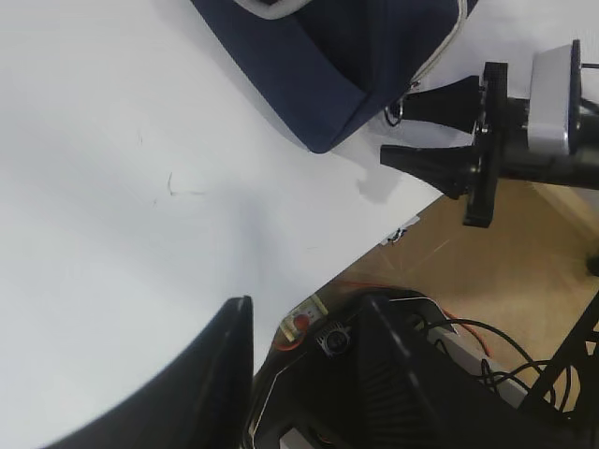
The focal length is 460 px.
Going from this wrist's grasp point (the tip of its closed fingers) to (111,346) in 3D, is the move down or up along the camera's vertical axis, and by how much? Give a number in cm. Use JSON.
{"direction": "down", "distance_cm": 8.1}

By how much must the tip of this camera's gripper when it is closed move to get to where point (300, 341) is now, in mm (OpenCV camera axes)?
(0, 274, 943)

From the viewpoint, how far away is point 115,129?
1.339 ft

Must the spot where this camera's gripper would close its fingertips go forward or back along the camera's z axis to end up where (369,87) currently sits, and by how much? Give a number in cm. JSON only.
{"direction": "forward", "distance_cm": 20.1}

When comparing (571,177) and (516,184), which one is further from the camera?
(516,184)

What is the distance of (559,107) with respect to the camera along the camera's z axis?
271mm

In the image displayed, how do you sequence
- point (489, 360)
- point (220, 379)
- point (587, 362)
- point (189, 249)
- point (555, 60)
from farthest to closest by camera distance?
point (489, 360)
point (587, 362)
point (189, 249)
point (555, 60)
point (220, 379)

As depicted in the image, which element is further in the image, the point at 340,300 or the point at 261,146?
the point at 340,300

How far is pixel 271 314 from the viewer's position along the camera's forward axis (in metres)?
0.410

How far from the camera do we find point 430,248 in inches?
51.01

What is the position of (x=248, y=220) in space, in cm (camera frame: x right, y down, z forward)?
(-4.7, 1.0, 41.9)

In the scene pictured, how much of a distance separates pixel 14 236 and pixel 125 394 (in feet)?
0.519

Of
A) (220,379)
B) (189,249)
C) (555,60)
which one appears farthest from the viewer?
(189,249)

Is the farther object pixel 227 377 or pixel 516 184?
pixel 516 184

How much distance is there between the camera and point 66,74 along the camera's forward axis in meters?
0.410

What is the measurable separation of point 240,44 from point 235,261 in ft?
0.610

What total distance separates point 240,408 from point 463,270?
129.3 cm

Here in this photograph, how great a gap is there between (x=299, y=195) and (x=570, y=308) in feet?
4.019

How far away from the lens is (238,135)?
0.429 meters

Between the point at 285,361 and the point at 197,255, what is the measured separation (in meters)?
0.697

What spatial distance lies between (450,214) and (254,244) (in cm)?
102.2

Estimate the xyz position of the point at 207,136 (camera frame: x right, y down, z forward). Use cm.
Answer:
(-8.5, -6.7, 42.3)

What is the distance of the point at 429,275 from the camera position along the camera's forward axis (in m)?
1.278

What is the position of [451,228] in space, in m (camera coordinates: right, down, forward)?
(0.431, 0.055, 1.315)

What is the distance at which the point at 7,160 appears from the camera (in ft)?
1.279

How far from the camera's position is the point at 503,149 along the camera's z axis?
0.992 ft

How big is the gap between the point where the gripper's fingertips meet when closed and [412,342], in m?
0.035
